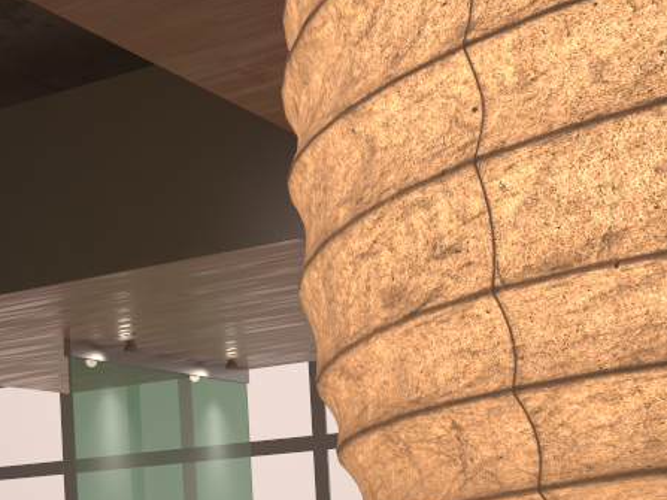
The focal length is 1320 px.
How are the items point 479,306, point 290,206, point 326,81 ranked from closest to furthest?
1. point 479,306
2. point 326,81
3. point 290,206

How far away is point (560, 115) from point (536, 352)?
6 centimetres

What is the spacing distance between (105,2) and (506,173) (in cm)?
222

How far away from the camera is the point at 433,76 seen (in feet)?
1.18

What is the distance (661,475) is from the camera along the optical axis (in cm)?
31

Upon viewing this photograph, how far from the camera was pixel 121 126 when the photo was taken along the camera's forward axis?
155 inches

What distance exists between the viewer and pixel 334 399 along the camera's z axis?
0.44 metres

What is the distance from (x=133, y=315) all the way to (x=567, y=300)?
4295 mm

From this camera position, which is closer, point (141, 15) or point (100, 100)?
point (141, 15)

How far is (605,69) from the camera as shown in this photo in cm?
33

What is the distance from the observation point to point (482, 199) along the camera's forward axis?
0.34m

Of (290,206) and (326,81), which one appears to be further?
(290,206)

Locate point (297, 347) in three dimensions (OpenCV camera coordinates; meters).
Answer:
(-0.15, 0.40, 5.51)

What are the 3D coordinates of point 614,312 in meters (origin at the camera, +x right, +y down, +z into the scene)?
(0.07, 0.02, 0.32)

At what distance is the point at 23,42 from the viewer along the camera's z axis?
422 cm

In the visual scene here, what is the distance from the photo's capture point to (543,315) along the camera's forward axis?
333 mm

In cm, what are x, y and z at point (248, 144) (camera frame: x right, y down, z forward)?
(-23, -28, 372)

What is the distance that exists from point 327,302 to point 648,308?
13 centimetres

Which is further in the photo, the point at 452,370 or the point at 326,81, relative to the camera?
the point at 326,81

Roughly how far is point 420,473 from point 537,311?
75 millimetres

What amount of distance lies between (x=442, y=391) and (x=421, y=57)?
0.29 feet

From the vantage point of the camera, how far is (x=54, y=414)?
940cm

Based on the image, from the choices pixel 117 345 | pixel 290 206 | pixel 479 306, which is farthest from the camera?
pixel 117 345
